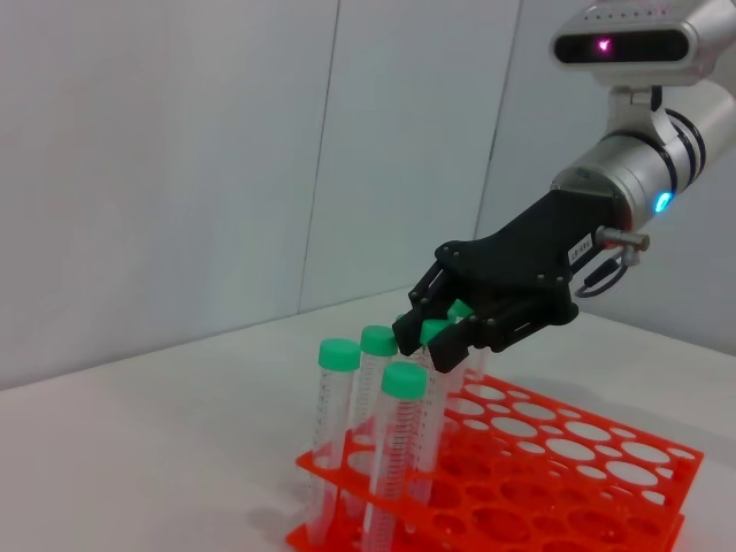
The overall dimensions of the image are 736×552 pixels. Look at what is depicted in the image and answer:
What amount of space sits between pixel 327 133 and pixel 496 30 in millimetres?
330

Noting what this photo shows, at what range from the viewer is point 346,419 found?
0.38 m

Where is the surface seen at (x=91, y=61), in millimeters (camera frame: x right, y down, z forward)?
(-178, -145, 470)

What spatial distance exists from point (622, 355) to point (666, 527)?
0.45 metres

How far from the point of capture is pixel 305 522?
1.292 ft

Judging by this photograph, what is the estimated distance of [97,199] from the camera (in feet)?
1.66

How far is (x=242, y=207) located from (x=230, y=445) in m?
0.23

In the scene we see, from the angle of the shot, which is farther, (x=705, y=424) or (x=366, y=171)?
(x=366, y=171)

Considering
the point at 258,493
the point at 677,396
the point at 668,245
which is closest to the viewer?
the point at 258,493

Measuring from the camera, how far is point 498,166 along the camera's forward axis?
981 millimetres

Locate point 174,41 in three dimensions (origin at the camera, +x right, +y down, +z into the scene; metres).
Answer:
(-0.135, -0.173, 0.514)

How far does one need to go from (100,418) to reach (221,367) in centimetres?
12.6

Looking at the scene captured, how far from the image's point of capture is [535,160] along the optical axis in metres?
0.95

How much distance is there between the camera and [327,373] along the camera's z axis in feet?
1.20

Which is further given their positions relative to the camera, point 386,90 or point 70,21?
point 386,90

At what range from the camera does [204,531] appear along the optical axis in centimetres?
38.2

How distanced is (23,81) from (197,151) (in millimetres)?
148

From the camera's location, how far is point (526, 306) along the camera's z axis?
36.4 centimetres

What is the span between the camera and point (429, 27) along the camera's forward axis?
76.4cm

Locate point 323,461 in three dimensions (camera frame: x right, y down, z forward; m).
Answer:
(-0.019, 0.097, 0.373)

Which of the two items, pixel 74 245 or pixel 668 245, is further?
pixel 668 245

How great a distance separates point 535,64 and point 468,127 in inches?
5.12

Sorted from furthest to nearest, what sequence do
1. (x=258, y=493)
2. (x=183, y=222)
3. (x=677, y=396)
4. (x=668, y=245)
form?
(x=668, y=245)
(x=677, y=396)
(x=183, y=222)
(x=258, y=493)
